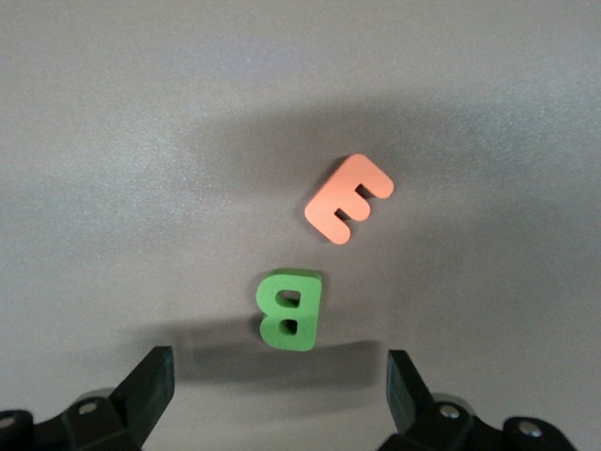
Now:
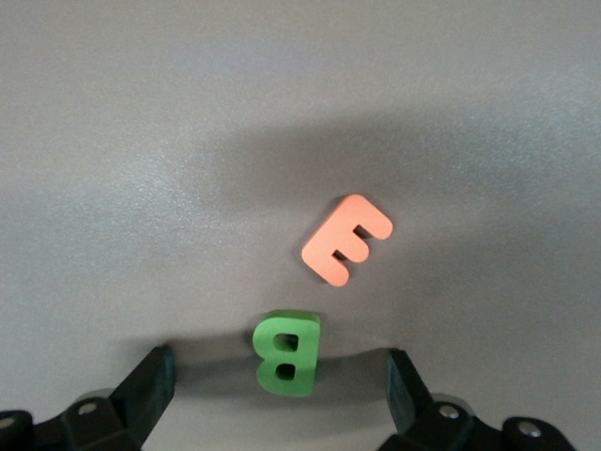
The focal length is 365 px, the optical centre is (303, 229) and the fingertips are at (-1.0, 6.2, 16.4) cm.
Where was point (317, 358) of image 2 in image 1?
[318, 315]
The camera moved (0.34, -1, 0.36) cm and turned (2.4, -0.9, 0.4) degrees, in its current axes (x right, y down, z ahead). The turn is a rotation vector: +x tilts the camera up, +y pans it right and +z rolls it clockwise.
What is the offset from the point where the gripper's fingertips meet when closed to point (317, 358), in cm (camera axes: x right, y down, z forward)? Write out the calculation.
In image 1: (318, 315)
Lens distortion: small
Without the rotation = (318, 315) rotated by (-2.4, 0.9, -0.4) degrees = (325, 331)
Shift in y = 331 - 358 = -27 px
Pixels from centre = 331 - 229 = 102 px
Depth = (focal length · move down - pixels from centre · move ahead) / shift = (365 · (-1) - 102 · 0.36) / (-27) = (-365 - 36.72) / (-27) = -401.72 / (-27) = 14.9 cm
Right of the camera = (x - centre x) · depth / focal length = (317 - 303) · 14.9 / 365 = 0.6 cm
Down from the camera = (y - centre y) · depth / focal length = (358 - 229) · 14.9 / 365 = 5.3 cm
From the fingertips = (right, down, depth) - fingertips = (0.6, 5.3, 14.9) - (-1.0, 6.2, 16.4) = (1.6, -0.9, -1.5) cm
Between the fingers? maybe
